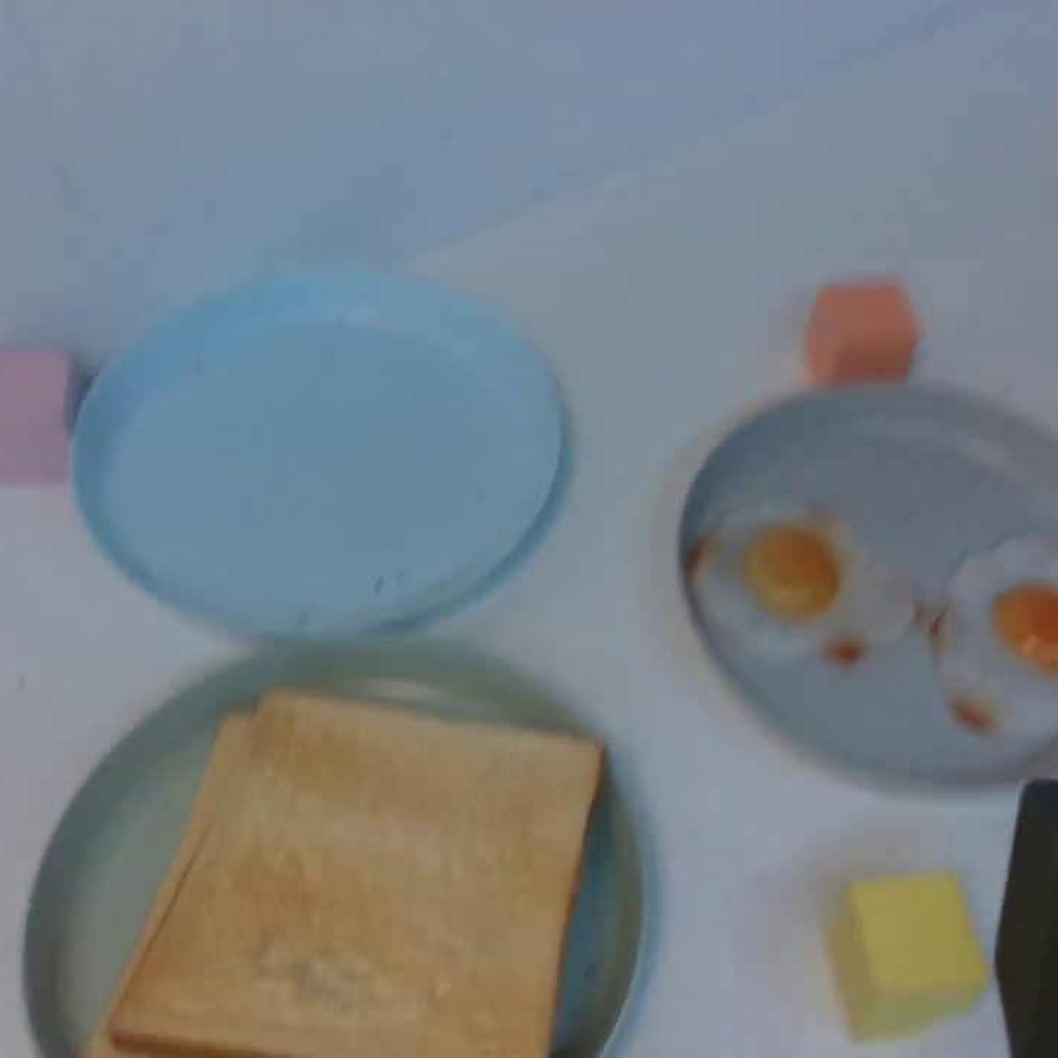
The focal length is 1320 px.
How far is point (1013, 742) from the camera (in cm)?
46.8
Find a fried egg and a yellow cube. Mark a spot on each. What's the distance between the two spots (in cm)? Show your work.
Fried egg: at (786, 578), depth ≈ 49.7 cm
Yellow cube: at (904, 942), depth ≈ 38.7 cm
Offset across the image ≈ 10.5 cm
Depth offset = 49.7 - 38.7 = 11.0 cm
Distance = √(offset across the image² + depth offset²) = √(10.5² + 11.0²) = 15.2 cm
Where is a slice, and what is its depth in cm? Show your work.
Position in the image: (362, 935)
Edge pixels: (190, 867), (565, 929)
Apparent span = √((565 - 190)² + (929 - 867)²) = 380 px
Real span ≈ 10.7 cm
Depth = focal length × real span / apparent span = 1320 × 10.7 / 380 = 37.2 cm
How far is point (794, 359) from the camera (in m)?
0.589
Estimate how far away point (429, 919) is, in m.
0.372
